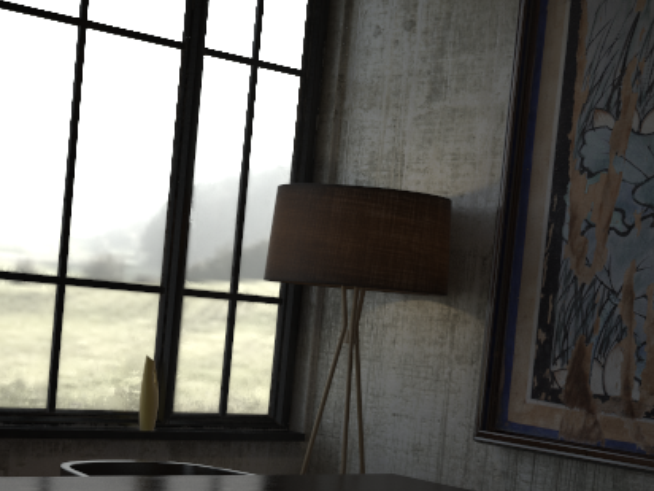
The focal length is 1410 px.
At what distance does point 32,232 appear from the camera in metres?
5.60

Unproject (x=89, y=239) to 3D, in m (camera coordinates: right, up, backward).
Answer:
(-0.98, 0.03, -5.78)

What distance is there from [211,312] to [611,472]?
1.91 meters

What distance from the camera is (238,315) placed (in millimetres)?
6339

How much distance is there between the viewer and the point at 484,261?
5.87 metres

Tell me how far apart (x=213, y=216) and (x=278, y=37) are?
0.87m

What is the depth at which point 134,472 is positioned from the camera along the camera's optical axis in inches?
190

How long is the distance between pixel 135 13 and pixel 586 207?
2.00m

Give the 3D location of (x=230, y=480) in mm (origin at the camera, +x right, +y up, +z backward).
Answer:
(-307, -754, -4478)

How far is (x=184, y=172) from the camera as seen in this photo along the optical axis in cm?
607

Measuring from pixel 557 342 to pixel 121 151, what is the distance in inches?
76.4

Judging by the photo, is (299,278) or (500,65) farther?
(500,65)

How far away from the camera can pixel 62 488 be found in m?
3.92

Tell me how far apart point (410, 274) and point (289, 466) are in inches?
54.7

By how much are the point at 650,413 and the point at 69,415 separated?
2295 millimetres

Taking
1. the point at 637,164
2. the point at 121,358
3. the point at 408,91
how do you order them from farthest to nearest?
1. the point at 408,91
2. the point at 121,358
3. the point at 637,164

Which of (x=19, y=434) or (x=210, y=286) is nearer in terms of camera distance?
(x=19, y=434)

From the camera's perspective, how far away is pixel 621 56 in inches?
213

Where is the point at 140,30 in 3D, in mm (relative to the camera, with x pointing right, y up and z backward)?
(-778, 886, -5935)

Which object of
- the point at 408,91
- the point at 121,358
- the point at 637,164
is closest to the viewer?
the point at 637,164

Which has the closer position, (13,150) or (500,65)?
(13,150)

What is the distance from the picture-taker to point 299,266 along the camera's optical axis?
18.1ft

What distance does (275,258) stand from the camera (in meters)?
5.65
